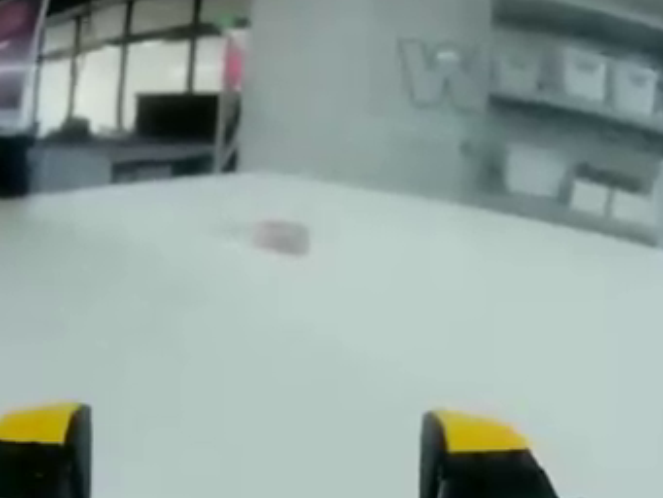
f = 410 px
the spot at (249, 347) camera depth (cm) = 26.0
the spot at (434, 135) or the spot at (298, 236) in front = spot at (298, 236)
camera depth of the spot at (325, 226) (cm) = 63.4
